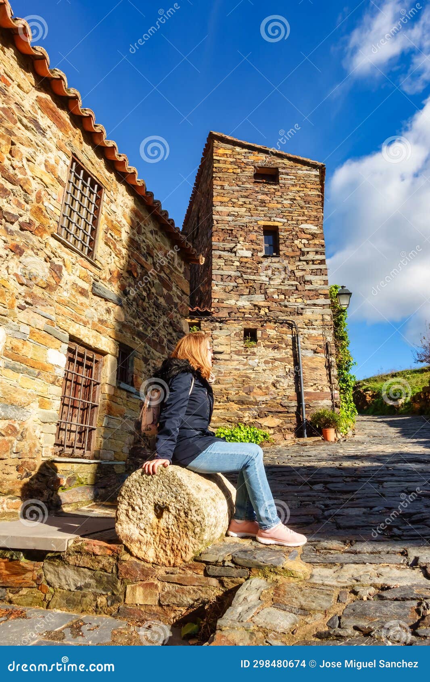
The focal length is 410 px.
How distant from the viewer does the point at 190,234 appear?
14938mm

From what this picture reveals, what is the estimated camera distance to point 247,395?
34.7 ft

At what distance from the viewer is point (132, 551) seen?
2783 mm

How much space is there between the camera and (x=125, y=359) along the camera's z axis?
6500 millimetres

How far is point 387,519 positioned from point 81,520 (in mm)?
2860

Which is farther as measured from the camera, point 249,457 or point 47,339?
point 47,339

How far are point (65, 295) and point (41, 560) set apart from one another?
3.05 m

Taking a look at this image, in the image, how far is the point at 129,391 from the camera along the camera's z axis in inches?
251

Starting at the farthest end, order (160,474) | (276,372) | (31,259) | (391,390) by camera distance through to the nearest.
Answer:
1. (391,390)
2. (276,372)
3. (31,259)
4. (160,474)

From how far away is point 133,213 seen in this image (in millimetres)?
6996

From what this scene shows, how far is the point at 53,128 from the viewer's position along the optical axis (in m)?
5.10

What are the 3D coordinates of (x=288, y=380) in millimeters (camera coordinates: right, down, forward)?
(1924, 1038, 10742)

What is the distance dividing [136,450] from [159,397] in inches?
157

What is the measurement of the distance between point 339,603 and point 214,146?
42.3 feet

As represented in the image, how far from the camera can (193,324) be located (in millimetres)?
11008

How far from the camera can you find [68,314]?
5133mm

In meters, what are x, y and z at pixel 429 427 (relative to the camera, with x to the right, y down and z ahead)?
(6.29, 2.52, 12.03)

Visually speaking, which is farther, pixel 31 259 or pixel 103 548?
pixel 31 259

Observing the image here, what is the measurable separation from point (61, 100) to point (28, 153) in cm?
119

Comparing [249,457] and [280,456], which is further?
[280,456]

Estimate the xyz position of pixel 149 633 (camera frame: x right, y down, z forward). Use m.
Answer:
(-0.39, 1.75, 2.45)

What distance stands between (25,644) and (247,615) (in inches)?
51.0

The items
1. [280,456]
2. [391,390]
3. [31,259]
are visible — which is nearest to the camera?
[31,259]
